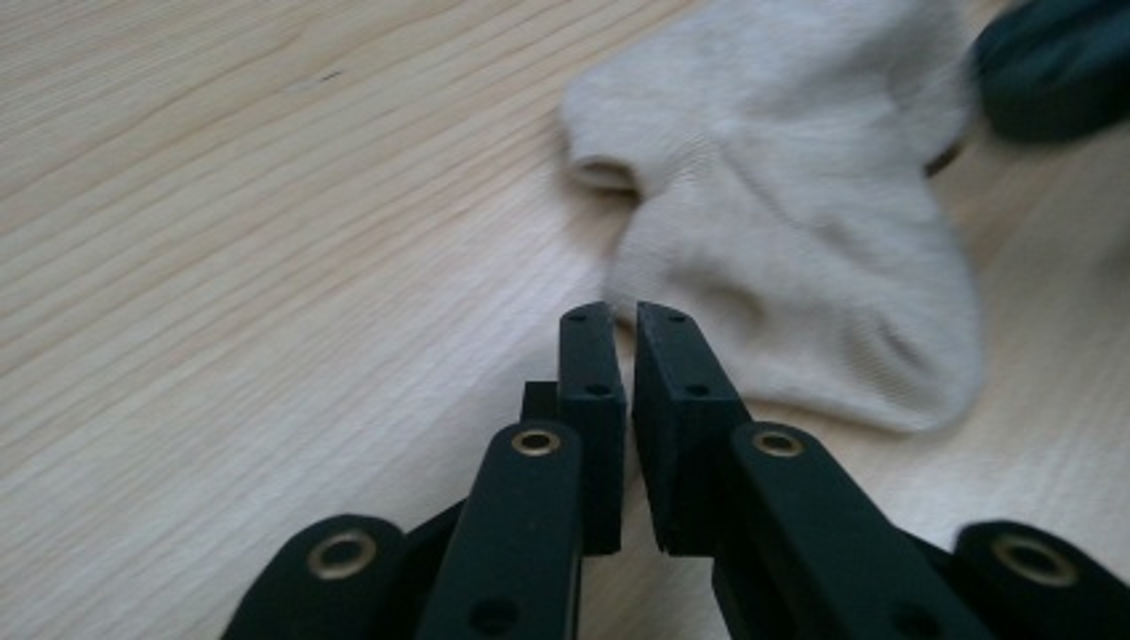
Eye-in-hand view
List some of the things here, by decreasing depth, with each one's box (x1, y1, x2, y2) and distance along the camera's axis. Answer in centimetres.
1. beige sock: [562, 0, 983, 432], 14.3 cm
2. dark green object: [975, 0, 1130, 141], 10.2 cm

